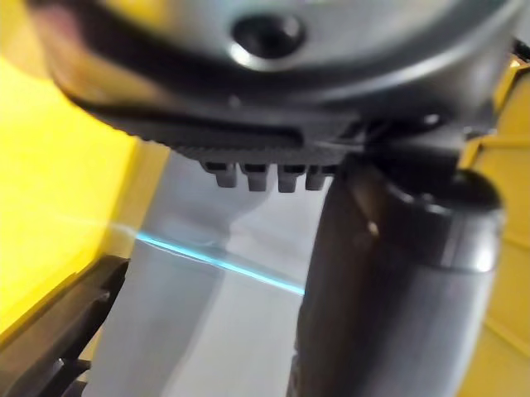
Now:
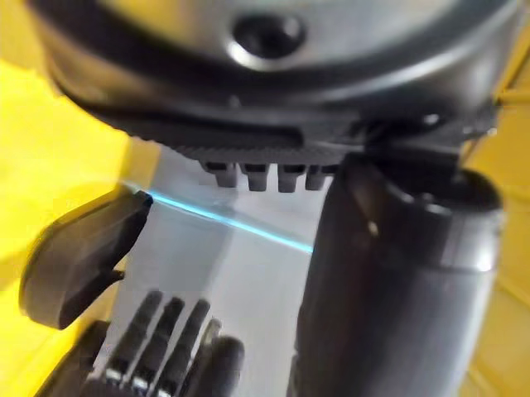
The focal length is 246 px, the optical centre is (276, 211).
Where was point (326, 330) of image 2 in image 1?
on the gripper
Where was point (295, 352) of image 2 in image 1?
on the gripper
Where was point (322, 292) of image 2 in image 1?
on the gripper
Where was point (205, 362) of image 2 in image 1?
out of view
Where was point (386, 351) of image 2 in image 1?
on the gripper
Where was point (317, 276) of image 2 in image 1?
on the gripper
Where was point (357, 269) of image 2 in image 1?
on the gripper
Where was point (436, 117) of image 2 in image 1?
on the gripper
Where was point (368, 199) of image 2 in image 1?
on the gripper
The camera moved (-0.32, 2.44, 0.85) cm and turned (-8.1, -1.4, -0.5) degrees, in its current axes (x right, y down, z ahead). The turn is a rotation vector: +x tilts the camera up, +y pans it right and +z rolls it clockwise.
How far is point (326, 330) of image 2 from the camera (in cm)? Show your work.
Match in image 1: it moves with the camera, so can't triangulate
Estimated depth ≈ 6.2 cm
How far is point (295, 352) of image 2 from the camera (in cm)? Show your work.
Match in image 1: it moves with the camera, so can't triangulate
Estimated depth ≈ 7.9 cm
